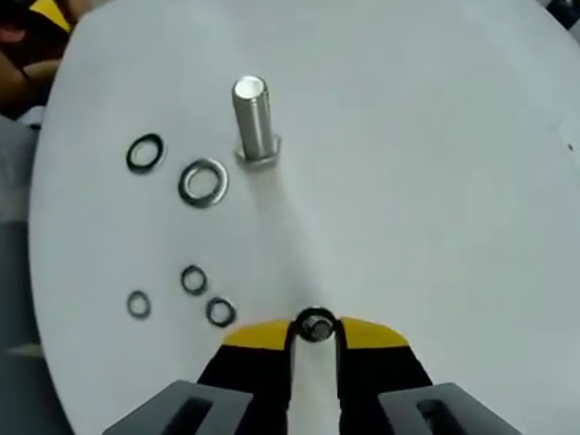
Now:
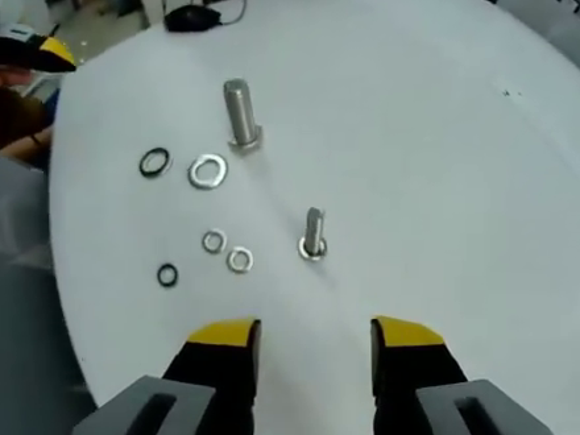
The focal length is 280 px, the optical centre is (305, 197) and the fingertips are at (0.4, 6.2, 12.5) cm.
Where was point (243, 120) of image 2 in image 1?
[256, 130]
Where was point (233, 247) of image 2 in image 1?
[216, 289]
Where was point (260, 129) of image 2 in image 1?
[278, 141]
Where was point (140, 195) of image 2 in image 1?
[122, 194]
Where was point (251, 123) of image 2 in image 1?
[266, 134]
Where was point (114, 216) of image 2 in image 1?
[91, 213]
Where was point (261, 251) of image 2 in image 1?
[249, 300]
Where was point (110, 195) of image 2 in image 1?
[91, 184]
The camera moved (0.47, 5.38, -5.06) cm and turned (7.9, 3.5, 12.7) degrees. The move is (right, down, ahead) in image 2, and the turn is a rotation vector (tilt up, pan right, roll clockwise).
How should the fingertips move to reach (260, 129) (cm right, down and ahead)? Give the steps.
Match in image 1: (278, 141)
Lens distortion: small
Without the rotation = (278, 141) rotated by (-7.9, -3.5, -12.7) degrees = (254, 189)
Shift in y = 189 − 129 = 60 px
Pixels from centre = 189 − 197 = -8 px
Depth = (focal length × move down − pixels from centre × move ahead) ÷ shift = (280 × 5.38 − (-8) × (-5.06)) ÷ 60 = (1506.4 − 40.48) ÷ 60 = 1465.92 ÷ 60 = 24.4 cm
Right of the camera ≈ -4.0 cm
Down from the camera ≈ -6.1 cm
From the fingertips = (right, down, depth) − fingertips = (-4.0, -6.1, 24.4) − (0.4, 6.2, 12.5) = (-4.4, -12.3, 11.9) cm
Between the fingers? no
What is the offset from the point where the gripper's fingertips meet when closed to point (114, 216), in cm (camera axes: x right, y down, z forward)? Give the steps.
Match in image 1: (91, 213)
Lens distortion: too large to triangulate
Depth ≈ 20.8 cm
Right of the camera ≈ -17.1 cm
Down from the camera ≈ 1.7 cm
From the fingertips = (right, down, depth) − fingertips = (-17.1, 1.7, 20.8) − (0.4, 6.2, 12.5) = (-17.5, -4.5, 8.3) cm
Between the fingers? no
